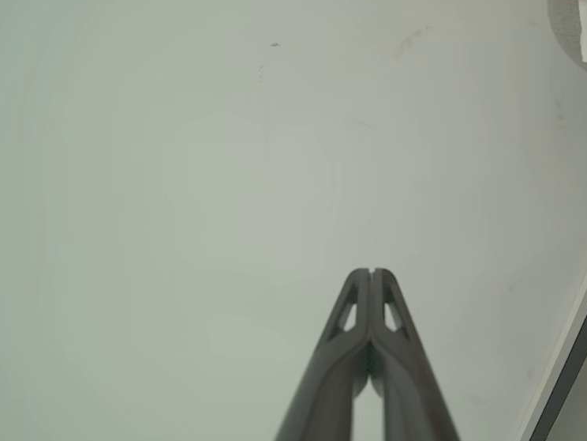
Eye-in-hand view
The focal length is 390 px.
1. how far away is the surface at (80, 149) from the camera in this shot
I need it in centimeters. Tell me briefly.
Approximately 57.2 cm.
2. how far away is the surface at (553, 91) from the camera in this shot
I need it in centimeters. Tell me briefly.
Approximately 44.6 cm.
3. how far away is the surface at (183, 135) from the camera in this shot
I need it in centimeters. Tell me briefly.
Approximately 54.5 cm.
